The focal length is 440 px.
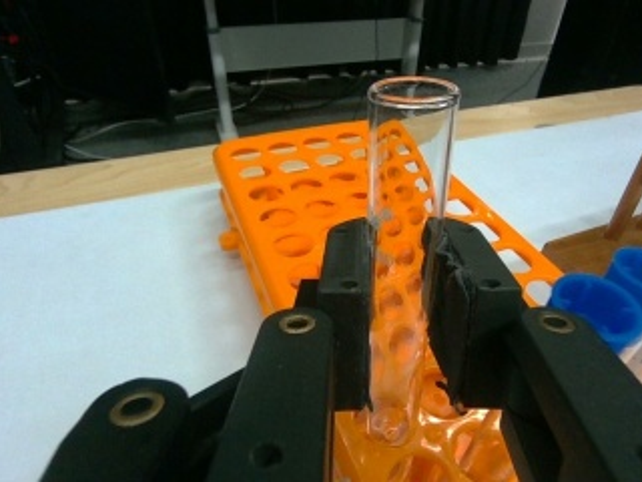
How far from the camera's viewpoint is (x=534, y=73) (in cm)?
232.9

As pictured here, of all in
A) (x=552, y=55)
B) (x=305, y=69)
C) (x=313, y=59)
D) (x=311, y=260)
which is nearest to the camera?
(x=311, y=260)

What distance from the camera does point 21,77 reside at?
144.0cm

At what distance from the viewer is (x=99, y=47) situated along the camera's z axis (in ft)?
5.00

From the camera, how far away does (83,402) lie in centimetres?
19.5

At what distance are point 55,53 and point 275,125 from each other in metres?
0.82

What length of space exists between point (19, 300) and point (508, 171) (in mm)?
339

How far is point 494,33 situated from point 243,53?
1.48m

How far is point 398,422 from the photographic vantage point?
0.11m

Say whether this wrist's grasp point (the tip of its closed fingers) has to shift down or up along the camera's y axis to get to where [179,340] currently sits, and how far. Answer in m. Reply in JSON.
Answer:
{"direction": "down", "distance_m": 0.041}

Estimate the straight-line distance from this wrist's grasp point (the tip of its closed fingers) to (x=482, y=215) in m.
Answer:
0.12

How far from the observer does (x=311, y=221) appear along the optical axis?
21.5 centimetres

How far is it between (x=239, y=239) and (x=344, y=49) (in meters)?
1.58

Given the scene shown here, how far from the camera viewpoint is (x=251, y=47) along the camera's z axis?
1.56 meters

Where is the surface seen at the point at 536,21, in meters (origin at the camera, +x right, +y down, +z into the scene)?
(1.218, -1.241, 2.348)

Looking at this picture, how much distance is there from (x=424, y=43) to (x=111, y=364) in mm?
2334

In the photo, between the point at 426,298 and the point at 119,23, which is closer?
the point at 426,298

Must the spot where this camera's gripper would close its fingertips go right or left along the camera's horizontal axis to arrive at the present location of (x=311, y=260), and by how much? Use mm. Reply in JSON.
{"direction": "left", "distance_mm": 23}

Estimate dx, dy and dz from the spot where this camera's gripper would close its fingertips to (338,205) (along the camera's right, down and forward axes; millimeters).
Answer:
(-10, -26, 113)

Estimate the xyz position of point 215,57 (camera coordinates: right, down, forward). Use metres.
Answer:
(-0.349, -0.616, 1.495)

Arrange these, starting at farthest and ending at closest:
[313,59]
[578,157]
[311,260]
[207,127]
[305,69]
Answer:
[305,69] → [207,127] → [313,59] → [578,157] → [311,260]

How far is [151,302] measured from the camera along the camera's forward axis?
239mm

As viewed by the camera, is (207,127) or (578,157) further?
(207,127)

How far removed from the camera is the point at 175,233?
0.930 ft

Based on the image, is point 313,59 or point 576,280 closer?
point 576,280

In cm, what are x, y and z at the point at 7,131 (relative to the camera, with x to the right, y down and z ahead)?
(-82.2, -28.8, 121.7)

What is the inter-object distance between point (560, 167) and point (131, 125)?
1.78 meters
